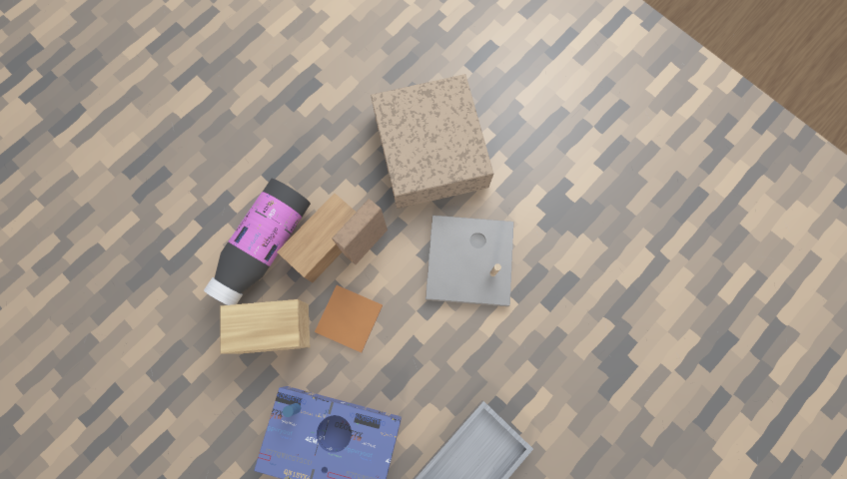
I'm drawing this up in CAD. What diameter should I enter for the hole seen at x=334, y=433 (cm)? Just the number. 3
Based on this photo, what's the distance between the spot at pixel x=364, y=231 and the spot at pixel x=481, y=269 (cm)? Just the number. 12
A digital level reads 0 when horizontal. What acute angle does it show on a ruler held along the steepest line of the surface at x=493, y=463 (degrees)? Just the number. 0
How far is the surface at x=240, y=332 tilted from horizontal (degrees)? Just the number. 0
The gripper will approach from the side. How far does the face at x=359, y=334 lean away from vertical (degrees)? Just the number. 90
